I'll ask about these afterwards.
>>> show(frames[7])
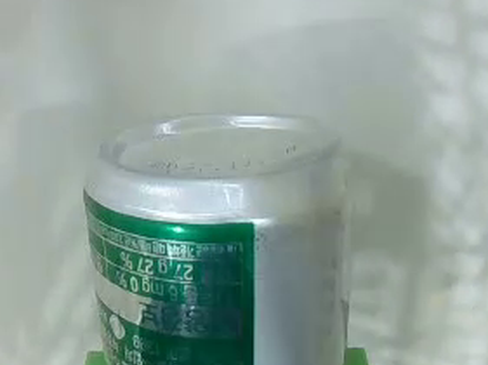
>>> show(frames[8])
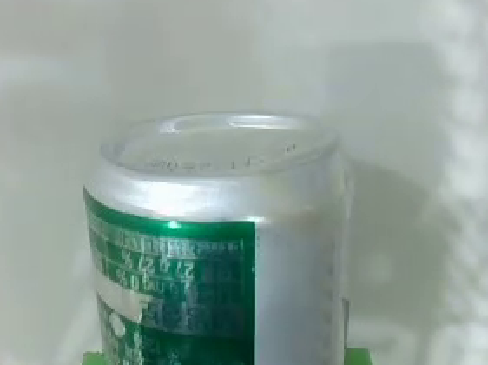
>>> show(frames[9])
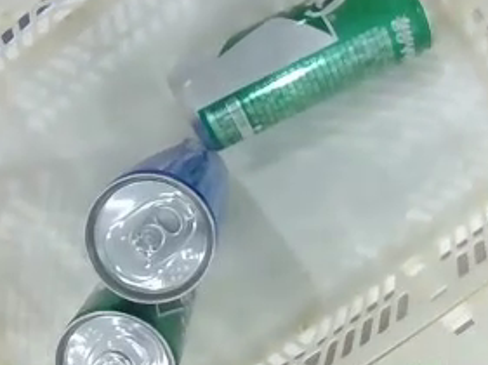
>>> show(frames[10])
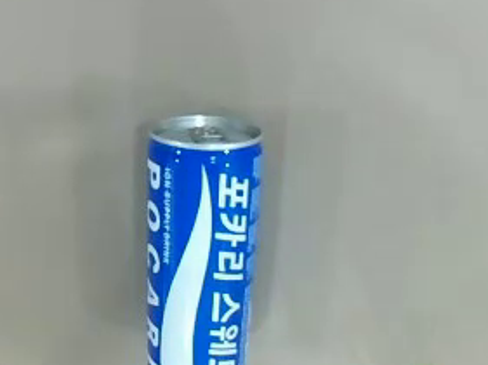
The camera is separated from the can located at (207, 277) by 0.28 m.
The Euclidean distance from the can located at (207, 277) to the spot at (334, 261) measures 0.08 m.
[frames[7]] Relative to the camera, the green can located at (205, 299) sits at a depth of 0.10 m.
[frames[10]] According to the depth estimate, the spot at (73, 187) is 0.32 m from the camera.
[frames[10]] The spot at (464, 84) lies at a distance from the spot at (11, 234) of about 0.25 m.
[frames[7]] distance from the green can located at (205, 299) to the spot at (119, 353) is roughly 0.02 m
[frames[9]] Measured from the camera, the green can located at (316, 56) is 0.31 m away.
